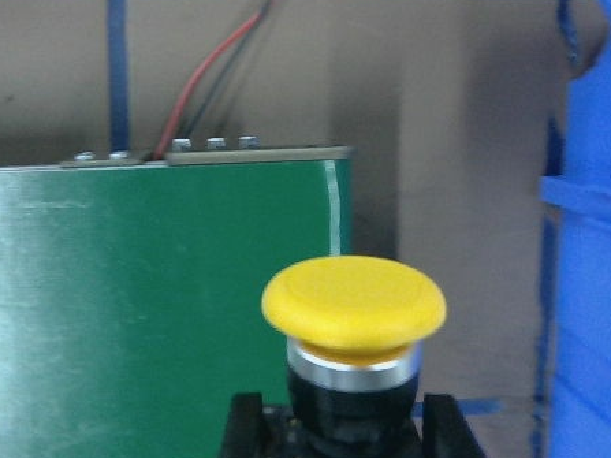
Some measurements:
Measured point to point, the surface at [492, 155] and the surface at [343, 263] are 223 mm apart.
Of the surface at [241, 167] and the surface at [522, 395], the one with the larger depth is the surface at [522, 395].
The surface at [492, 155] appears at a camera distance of 354 mm.
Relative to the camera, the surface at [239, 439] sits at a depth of 135 mm.
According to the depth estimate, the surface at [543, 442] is 392 mm from the camera.
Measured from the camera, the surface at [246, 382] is 290 mm away.
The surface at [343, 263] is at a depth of 158 mm.
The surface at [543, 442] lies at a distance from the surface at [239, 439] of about 313 mm.
